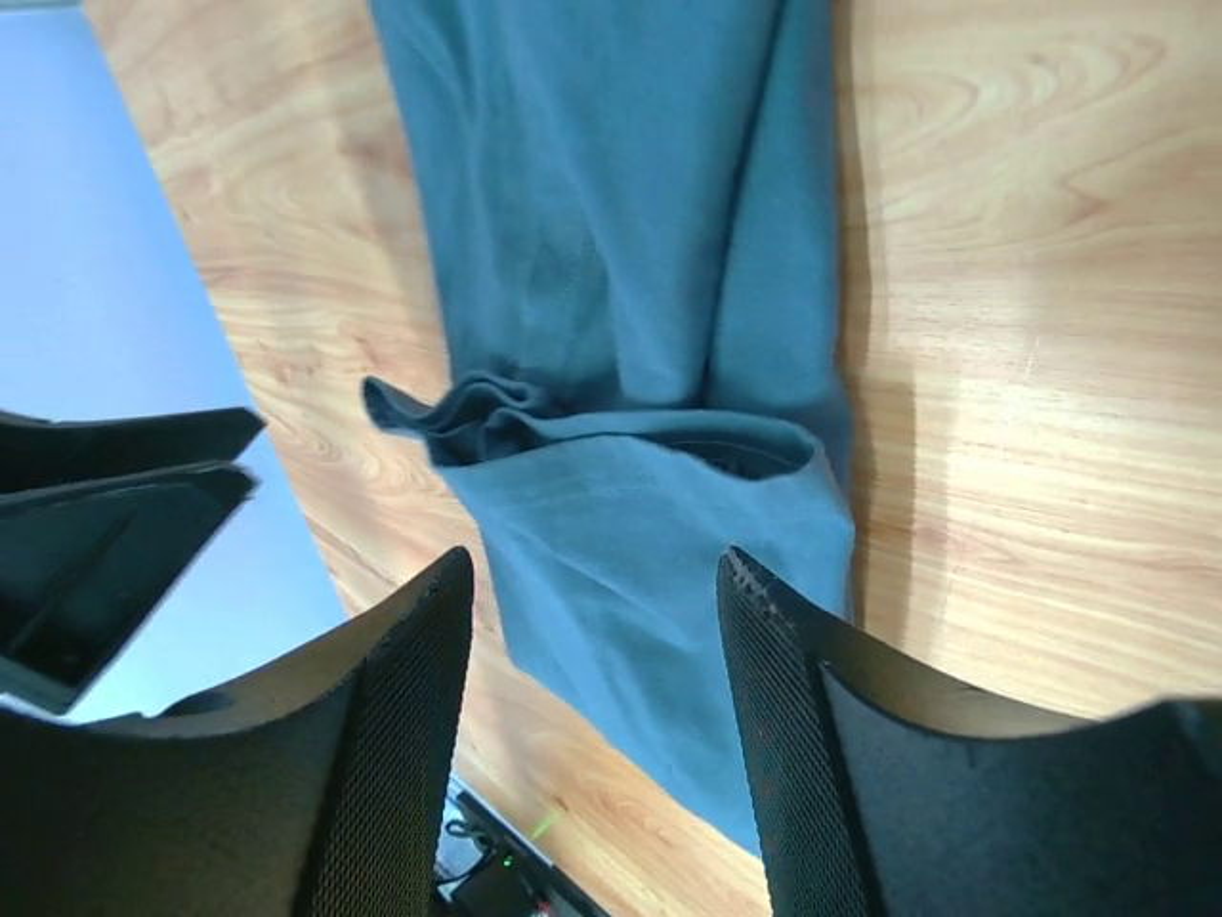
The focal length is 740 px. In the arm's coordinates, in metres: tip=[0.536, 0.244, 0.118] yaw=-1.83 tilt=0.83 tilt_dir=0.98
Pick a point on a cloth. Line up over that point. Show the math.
Cloth: at (625, 157)
Spot straight below the gripper: (827, 401)
Offset right in the picture ≈ -0.062 m
Offset up in the picture ≈ 0.054 m
Picture right, in the arm's axes = (cos(yaw), sin(yaw)) = (cos(-1.83), sin(-1.83)) = (-0.256, -0.967)
Picture up, in the arm's axes = (-sin(yaw), cos(yaw)) = (0.967, -0.256)
Move = offset right × picture right + offset up × picture up = -0.062 × (-0.256, -0.967) + 0.054 × (0.967, -0.256) = (0.068, 0.046) m
New position = tip + move = (0.536, 0.244) + (0.068, 0.046) = (0.604, 0.290) m
Length of the move = √(0.068² + 0.046²) = 0.082 m
Lined up to begin with (within 0.02 m)? 0.082 ≥ 0.02, so no
